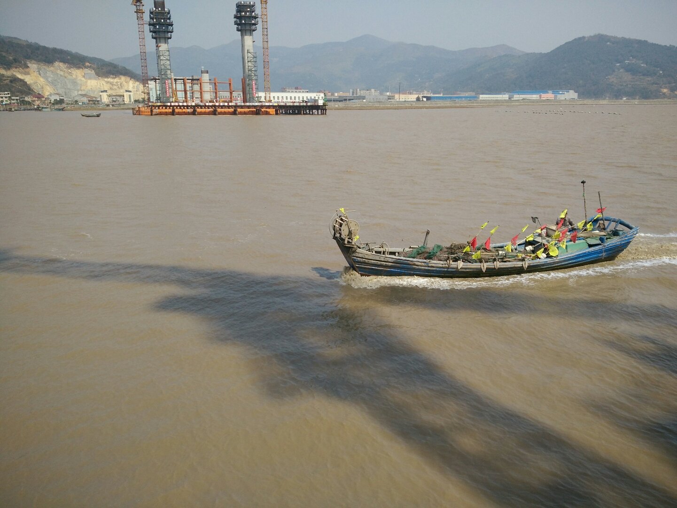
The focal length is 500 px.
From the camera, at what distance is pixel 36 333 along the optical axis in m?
11.3

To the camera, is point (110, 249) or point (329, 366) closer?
point (329, 366)

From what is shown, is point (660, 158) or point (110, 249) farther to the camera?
point (660, 158)

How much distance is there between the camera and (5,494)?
688 cm

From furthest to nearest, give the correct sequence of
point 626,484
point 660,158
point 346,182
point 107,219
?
point 660,158 → point 346,182 → point 107,219 → point 626,484

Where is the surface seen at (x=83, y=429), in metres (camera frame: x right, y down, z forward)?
(-4.16, 2.87, 8.12)

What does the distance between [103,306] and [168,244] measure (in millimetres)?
5085

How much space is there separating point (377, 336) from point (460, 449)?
391 centimetres

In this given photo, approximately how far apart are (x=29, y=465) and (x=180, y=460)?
86.9 inches

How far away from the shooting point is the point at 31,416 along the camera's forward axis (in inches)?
333

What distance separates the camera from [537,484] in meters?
6.97

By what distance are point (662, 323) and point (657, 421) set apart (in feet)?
14.3

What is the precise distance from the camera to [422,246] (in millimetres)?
14234

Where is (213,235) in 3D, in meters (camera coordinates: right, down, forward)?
(-4.67, -0.70, 18.59)

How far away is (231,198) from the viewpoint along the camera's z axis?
24750 mm

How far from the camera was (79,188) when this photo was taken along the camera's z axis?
2709 cm

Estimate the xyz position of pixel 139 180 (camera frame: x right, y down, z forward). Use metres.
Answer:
(-11.74, -4.36, 29.41)

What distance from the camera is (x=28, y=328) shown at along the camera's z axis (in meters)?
11.6

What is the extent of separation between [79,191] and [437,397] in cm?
2413

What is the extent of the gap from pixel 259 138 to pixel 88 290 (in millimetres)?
42990

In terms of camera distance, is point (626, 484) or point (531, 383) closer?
point (626, 484)

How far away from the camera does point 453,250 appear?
552 inches

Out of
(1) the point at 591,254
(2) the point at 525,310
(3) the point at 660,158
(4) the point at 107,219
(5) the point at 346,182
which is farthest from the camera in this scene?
(3) the point at 660,158
